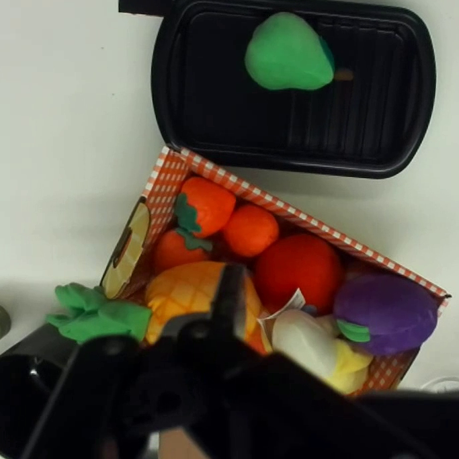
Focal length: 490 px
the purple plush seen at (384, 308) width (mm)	83
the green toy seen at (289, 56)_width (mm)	74
